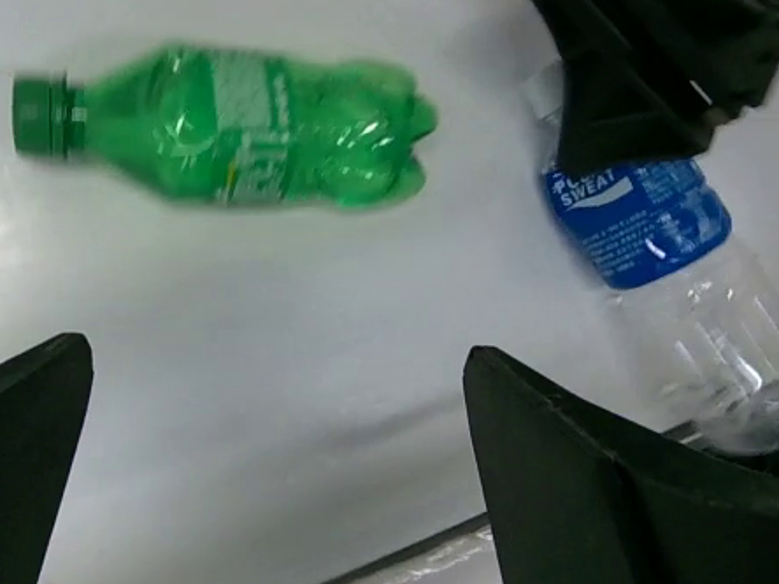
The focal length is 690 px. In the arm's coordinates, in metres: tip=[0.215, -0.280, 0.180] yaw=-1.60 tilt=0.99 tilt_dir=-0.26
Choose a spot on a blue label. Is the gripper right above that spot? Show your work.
Blue label: at (646, 221)
Where the gripper would land: (163, 340)
Offset right in the picture ≈ 0.207 m
Offset up in the picture ≈ 0.056 m
Picture right, in the arm's axes = (cos(yaw), sin(yaw)) = (cos(-1.60), sin(-1.60)) = (-0.029, -1.000)
Picture up, in the arm's axes = (-sin(yaw), cos(yaw)) = (1.000, -0.029)
Move = offset right × picture right + offset up × picture up = 0.207 × (-0.029, -1.000) + 0.056 × (1.000, -0.029) = (0.050, -0.209) m
Goal = tip + move = (0.215, -0.280) + (0.050, -0.209) = (0.265, -0.489) m
Length of the move = √(0.050² + (-0.209)²) = 0.215 m
Lined up (within 0.02 m)? 0.215 ≥ 0.02, so no
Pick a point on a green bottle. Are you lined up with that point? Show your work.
Green bottle: at (250, 130)
Where the gripper would land: (163, 340)
Offset right in the picture ≈ 0.020 m
Offset up in the picture ≈ 0.078 m
Picture right, in the arm's axes = (cos(yaw), sin(yaw)) = (cos(-1.60), sin(-1.60)) = (-0.029, -1.000)
Picture up, in the arm's axes = (-sin(yaw), cos(yaw)) = (1.000, -0.029)
Move = offset right × picture right + offset up × picture up = 0.020 × (-0.029, -1.000) + 0.078 × (1.000, -0.029) = (0.077, -0.022) m
Goal = tip + move = (0.215, -0.280) + (0.077, -0.022) = (0.292, -0.302) m
Length of the move = √(0.077² + (-0.022)²) = 0.080 m
Lined up (within 0.02 m)? 0.080 ≥ 0.02, so no
